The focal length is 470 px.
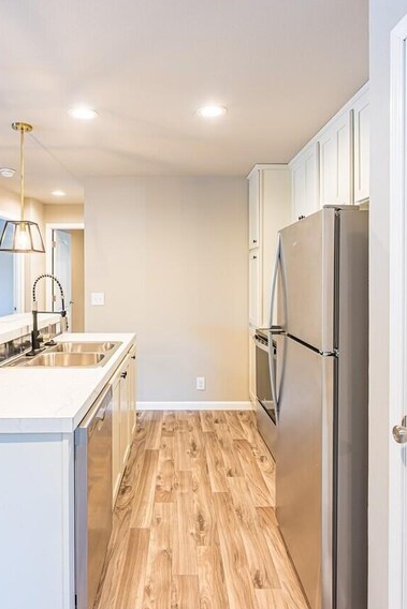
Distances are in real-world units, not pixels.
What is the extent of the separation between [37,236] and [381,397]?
2.47m

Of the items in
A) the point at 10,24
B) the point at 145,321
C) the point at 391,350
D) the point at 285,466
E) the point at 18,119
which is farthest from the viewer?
the point at 145,321

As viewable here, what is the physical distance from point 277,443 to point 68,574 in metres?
1.21

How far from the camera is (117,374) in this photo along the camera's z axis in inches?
99.9

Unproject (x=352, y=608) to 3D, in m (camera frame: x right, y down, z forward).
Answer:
(0.54, 1.11, 1.81)

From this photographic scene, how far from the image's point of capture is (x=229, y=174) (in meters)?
4.50

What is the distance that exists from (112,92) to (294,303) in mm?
1527

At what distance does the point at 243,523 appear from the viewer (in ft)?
8.55

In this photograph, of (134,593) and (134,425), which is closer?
(134,593)

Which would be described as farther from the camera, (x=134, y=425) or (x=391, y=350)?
(x=134, y=425)

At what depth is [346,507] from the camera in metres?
1.79

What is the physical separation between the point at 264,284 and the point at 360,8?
248cm

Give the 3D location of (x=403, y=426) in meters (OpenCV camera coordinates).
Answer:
(0.56, 0.34, 1.36)

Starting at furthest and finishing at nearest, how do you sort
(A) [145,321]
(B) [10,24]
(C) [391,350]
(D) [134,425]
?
(A) [145,321]
(D) [134,425]
(B) [10,24]
(C) [391,350]

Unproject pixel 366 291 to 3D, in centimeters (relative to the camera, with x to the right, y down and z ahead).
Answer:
(59, -6, 174)

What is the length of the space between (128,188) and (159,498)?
2919mm

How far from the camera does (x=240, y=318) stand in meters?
4.68

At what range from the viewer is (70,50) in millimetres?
2015

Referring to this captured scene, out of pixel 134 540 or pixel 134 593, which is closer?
pixel 134 593

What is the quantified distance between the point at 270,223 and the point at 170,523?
2547mm

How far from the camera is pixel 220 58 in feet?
6.95

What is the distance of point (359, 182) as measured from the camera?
256 centimetres

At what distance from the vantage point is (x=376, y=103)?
152cm
